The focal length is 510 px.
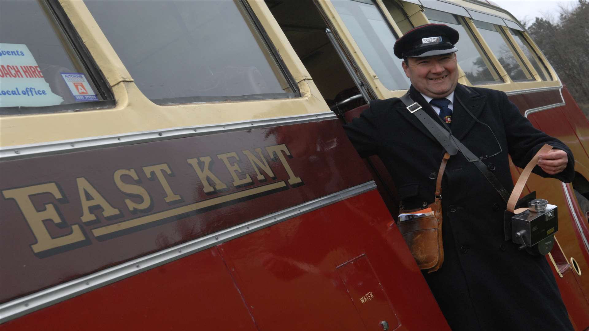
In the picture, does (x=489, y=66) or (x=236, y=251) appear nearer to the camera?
(x=236, y=251)

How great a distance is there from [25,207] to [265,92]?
1.10 meters

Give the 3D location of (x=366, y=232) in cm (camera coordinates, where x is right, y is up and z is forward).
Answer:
(29, -27, 209)

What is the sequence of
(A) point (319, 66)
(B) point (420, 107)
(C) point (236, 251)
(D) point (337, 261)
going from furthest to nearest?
1. (A) point (319, 66)
2. (B) point (420, 107)
3. (D) point (337, 261)
4. (C) point (236, 251)

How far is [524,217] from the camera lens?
2180mm

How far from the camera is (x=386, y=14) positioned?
3.42 meters

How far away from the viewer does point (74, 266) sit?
4.09 feet

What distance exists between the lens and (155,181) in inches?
58.3

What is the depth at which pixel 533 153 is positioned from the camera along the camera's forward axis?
2336mm

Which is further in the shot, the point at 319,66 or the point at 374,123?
the point at 319,66

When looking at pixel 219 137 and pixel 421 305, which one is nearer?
pixel 219 137

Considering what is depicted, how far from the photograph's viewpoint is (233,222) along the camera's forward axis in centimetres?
163

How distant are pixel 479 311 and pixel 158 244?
4.97 feet

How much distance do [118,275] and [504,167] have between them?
1.75 m

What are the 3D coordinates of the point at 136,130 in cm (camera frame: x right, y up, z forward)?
(-47, 10, 152)

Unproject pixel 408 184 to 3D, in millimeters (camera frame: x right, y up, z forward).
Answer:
(522, -89, 2346)

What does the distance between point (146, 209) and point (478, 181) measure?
4.81 ft

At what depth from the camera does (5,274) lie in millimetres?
1136

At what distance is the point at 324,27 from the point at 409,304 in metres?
2.45

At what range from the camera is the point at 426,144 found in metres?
2.32

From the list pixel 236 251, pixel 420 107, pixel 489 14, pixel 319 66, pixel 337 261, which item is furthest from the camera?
pixel 489 14

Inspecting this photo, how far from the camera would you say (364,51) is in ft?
9.50

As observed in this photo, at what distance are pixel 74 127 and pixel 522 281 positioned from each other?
1.90 m
